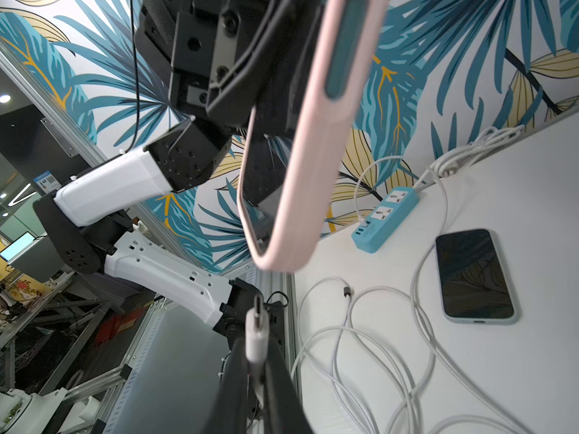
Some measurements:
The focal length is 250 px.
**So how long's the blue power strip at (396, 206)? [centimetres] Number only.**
16.5

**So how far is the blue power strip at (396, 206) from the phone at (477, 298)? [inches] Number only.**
8.5

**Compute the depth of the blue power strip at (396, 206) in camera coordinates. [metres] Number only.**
0.513

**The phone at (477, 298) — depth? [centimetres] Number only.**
33.0

